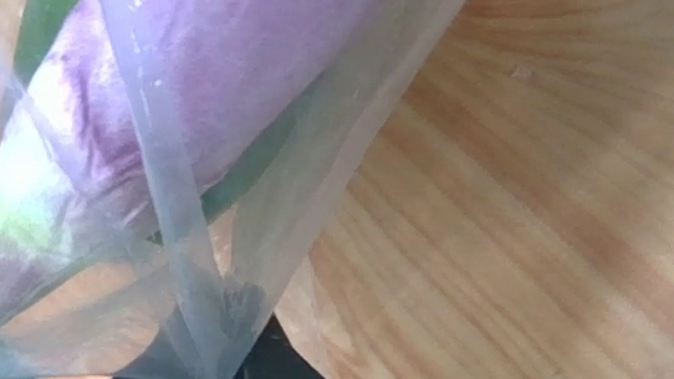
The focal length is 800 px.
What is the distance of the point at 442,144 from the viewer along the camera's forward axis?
0.189 m

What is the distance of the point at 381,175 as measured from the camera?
0.630 feet

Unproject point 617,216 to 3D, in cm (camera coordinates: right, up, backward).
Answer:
(5.7, -0.6, -17.7)

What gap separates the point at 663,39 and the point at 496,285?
62mm

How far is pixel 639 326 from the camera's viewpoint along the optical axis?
0.174 metres

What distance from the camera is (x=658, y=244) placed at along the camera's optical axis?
0.572 ft

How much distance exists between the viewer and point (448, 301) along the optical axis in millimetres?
185

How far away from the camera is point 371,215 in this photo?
0.192 metres

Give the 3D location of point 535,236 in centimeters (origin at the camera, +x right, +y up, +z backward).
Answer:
(4.2, -1.0, -18.1)

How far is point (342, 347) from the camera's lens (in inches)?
7.53

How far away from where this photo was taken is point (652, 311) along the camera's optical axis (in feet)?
0.569

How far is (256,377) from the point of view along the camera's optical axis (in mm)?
97

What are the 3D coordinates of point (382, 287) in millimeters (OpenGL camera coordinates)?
(10, -23, -190)
